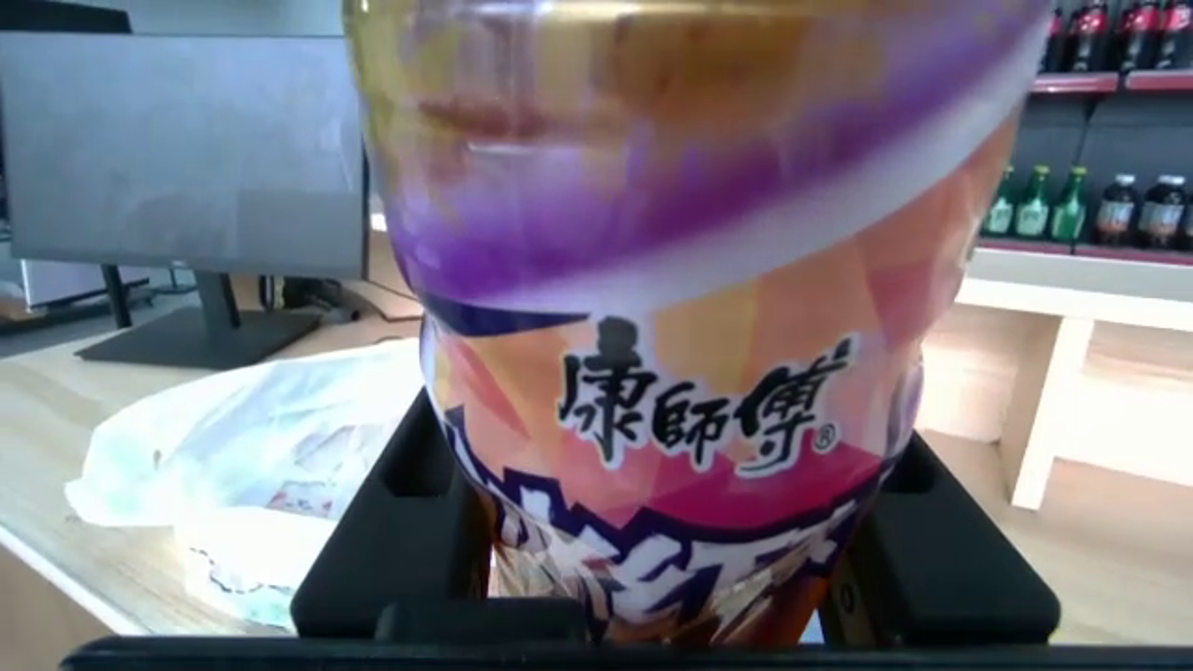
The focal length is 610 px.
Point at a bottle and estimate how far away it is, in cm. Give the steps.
Location: (1033, 205)
Edges: (1028, 238), (1039, 166)
Size in the image = √((1039 - 1028)² + (238 - 166)²) = 73 px
True size ≈ 20.1 cm
Distance from the camera = focal length × true size / size in the image = 610 × 20.1 / 73 = 168.0 cm
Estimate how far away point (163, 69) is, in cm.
73.3
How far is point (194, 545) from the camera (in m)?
0.37
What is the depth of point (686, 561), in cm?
7.1
